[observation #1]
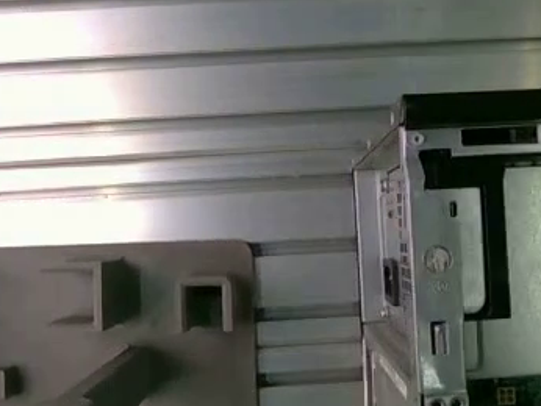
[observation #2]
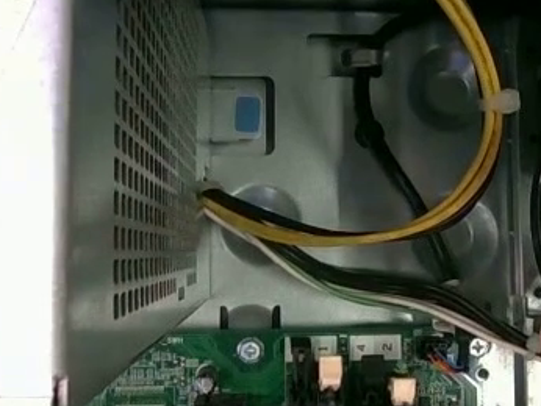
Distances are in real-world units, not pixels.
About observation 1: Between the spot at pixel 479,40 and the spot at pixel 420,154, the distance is 20 cm.
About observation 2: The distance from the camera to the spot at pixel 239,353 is 19 cm.
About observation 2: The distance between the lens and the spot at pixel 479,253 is 21 cm.
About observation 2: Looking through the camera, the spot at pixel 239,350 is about 19 cm away.
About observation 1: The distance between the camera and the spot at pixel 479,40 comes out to 38 cm.
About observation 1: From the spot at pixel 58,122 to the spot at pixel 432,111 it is 25 cm.
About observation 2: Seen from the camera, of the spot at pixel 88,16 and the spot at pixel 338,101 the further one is the spot at pixel 338,101.
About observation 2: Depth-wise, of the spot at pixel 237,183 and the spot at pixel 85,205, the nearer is the spot at pixel 85,205.
